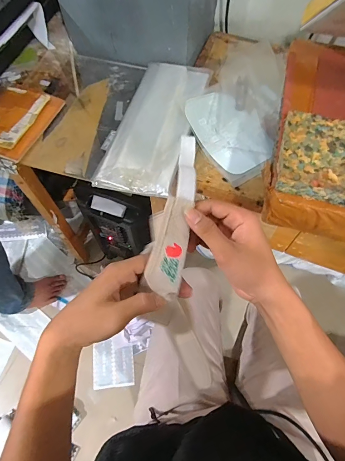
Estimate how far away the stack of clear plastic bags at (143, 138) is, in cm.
65.0
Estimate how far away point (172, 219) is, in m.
0.347
